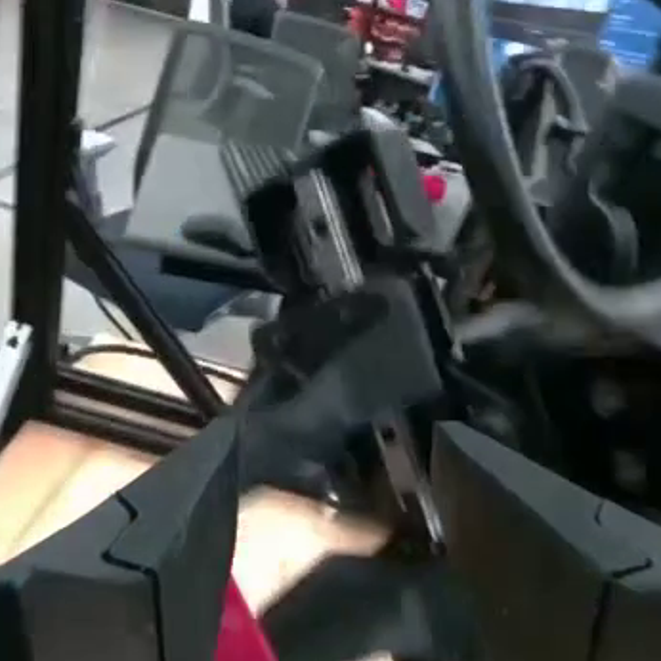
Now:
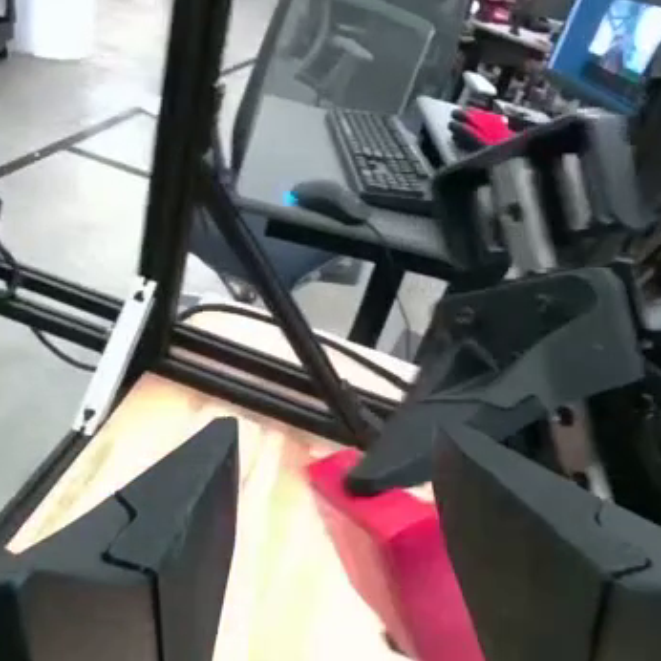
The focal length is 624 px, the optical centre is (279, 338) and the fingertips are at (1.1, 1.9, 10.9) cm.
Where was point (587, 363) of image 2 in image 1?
[386, 376]
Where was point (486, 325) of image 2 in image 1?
[297, 346]
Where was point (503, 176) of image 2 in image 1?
[305, 191]
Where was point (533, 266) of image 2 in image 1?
[342, 283]
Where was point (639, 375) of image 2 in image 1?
[436, 384]
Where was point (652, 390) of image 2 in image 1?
[471, 401]
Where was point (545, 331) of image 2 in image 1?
[341, 346]
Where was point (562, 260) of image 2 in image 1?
[368, 276]
